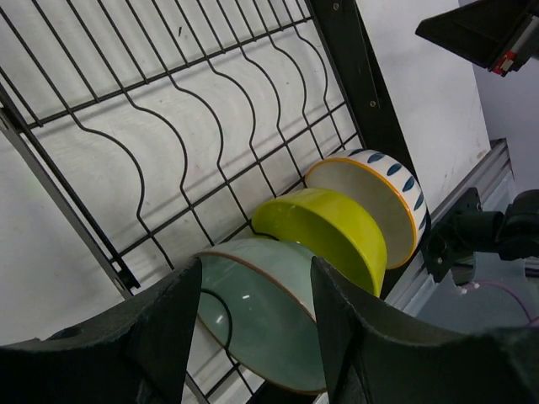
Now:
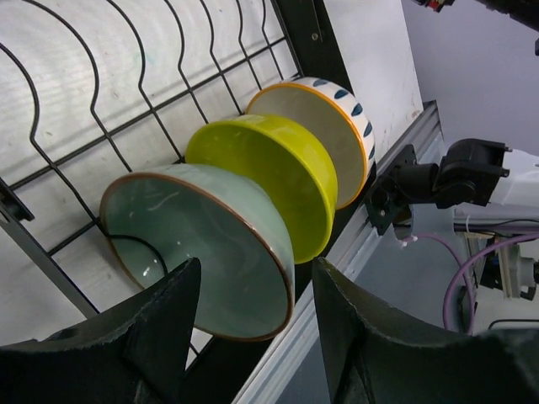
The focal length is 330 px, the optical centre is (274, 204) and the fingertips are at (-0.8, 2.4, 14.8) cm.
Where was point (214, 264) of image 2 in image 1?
[271, 320]
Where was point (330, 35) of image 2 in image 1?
[387, 102]
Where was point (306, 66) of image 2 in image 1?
[364, 127]
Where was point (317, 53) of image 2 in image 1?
[374, 117]
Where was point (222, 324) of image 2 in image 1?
[277, 372]
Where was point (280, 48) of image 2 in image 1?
[340, 112]
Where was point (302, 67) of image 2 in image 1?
[361, 128]
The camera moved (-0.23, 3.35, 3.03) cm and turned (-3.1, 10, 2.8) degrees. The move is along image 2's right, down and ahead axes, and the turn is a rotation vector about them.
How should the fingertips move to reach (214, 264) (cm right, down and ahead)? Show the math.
Same point in image 1: (271, 320)
Lens distortion: small
Without the rotation = (271, 320) rotated by (3.1, -10, -2.8) degrees = (219, 303)
Shift in y = 303 - 264 = 39 px
Pixels from centre = 303 - 204 = 99 px
Depth = (focal length · move down - pixels from centre · move ahead) / shift = (330 · 3.35 - 99 · 3.03) / 39 = (1105.5 - 299.97) / 39 = 805.53 / 39 = 20.7 cm
Right of the camera = (x - centre x) · depth / focal length = (214 - 274) · 20.7 / 330 = -3.8 cm
Down from the camera = (y - centre y) · depth / focal length = (264 - 204) · 20.7 / 330 = 3.8 cm
Offset = (right, down, depth) - fingertips = (-3.8, 3.8, 20.7) - (-0.8, 2.4, 14.8) = (-3.0, 1.4, 5.9) cm
If I closed now, would that point be between the fingertips? no
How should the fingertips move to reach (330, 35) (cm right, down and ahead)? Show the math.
Same point in image 1: (387, 102)
Lens distortion: small
Without the rotation = (387, 102) rotated by (3.1, -10, -2.8) degrees = (322, 83)
Shift in y = 83 - 35 = 48 px
Pixels from centre = 83 - 204 = -121 px
Depth = (focal length · move down - pixels from centre · move ahead) / shift = (330 · 3.35 - (-121) · 3.03) / 48 = (1105.5 - (-366.63)) / 48 = 1472.13 / 48 = 30.7 cm
Right of the camera ≈ 5.3 cm
Down from the camera ≈ -15.9 cm
Offset = (right, down, depth) - fingertips = (5.3, -15.9, 30.7) - (-0.8, 2.4, 14.8) = (6.1, -18.3, 15.9) cm
If I closed now, would that point be between the fingertips? no
